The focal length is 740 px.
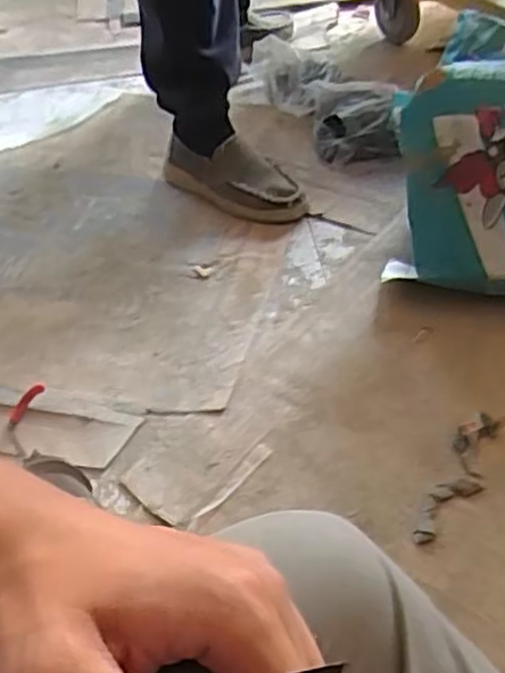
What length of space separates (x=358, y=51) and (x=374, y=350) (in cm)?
93.0

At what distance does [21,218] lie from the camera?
51.54 inches

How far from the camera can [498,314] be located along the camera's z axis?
104.8 centimetres

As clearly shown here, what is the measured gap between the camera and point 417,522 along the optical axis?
816mm

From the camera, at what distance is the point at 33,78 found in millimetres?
1696

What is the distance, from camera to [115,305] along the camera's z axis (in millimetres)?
1121

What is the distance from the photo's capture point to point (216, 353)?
1.047 metres

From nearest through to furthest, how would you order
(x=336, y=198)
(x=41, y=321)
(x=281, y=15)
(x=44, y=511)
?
(x=44, y=511)
(x=41, y=321)
(x=336, y=198)
(x=281, y=15)

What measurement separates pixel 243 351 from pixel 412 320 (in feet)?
0.796

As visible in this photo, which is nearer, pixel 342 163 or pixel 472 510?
pixel 472 510

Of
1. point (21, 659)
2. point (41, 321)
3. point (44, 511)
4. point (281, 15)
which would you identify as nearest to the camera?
point (21, 659)

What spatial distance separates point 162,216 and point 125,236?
3.23 inches

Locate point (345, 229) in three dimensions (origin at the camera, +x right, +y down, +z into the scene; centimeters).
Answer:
(15.0, -16.7, 122.5)

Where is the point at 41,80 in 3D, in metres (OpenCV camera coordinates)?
(-0.438, -0.525, 1.684)

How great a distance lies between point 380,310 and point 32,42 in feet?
3.893

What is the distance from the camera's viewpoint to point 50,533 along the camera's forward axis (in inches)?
9.15

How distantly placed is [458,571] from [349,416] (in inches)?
9.81

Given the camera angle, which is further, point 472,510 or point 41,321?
point 41,321

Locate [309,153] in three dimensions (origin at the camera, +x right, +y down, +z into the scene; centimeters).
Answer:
(10.4, -31.6, 137.2)

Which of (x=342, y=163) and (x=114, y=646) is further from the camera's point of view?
(x=342, y=163)

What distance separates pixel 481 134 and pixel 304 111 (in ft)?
1.853

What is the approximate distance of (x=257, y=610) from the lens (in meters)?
0.208

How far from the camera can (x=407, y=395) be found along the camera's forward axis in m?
0.955
